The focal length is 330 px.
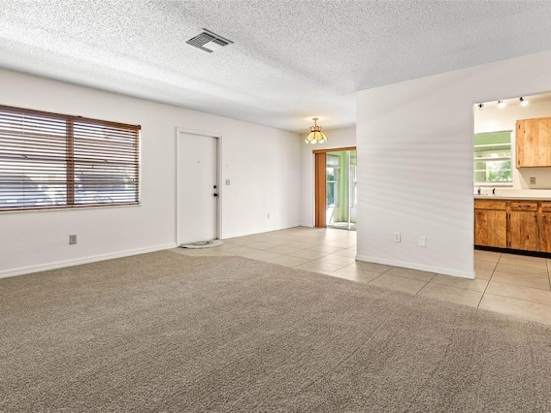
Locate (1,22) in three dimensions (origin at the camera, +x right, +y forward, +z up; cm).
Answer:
(-230, 271, 154)

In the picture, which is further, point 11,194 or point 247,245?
point 247,245

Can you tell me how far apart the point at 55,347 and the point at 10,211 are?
2.56 meters

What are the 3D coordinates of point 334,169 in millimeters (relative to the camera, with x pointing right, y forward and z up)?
(1561, 8679, 994)

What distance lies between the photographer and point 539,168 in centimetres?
536

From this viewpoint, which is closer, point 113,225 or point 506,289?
point 506,289

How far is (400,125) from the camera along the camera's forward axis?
421cm

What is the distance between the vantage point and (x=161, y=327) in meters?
2.44

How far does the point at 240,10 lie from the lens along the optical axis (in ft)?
8.21

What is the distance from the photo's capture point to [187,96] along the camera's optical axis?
4.94m

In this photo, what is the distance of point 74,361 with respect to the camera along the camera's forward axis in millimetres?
1948

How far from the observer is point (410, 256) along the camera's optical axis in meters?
4.20

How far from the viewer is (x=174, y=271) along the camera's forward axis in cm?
402

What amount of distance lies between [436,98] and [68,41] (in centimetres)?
400

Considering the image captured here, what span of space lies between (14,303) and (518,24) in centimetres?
502

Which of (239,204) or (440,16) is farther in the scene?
(239,204)

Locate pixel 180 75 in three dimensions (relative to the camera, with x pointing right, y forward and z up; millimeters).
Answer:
(-1164, 3990, 1617)

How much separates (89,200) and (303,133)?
5.35 m

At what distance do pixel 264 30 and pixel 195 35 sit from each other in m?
0.63

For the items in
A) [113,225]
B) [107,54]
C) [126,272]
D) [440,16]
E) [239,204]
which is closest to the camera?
[440,16]

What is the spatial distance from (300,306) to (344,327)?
52 centimetres

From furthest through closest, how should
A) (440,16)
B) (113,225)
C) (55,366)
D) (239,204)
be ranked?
(239,204)
(113,225)
(440,16)
(55,366)

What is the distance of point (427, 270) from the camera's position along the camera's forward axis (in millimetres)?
4057
